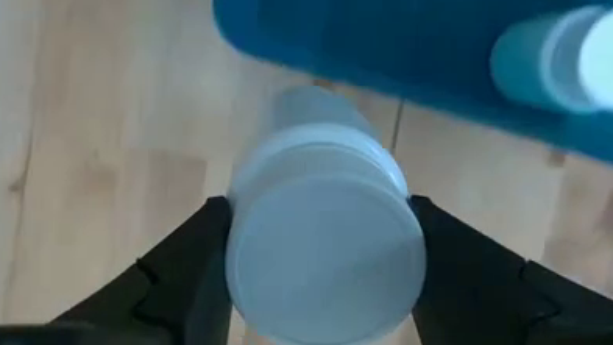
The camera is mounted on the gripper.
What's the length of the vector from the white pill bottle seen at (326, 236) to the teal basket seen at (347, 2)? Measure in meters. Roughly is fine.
about 0.17 meters
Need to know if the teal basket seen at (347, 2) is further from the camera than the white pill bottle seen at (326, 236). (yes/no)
yes
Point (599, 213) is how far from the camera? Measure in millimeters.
about 262 millimeters
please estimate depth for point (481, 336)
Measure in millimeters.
about 76 millimeters
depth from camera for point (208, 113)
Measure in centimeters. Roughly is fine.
about 24 centimeters
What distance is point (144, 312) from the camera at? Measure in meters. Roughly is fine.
about 0.06 meters
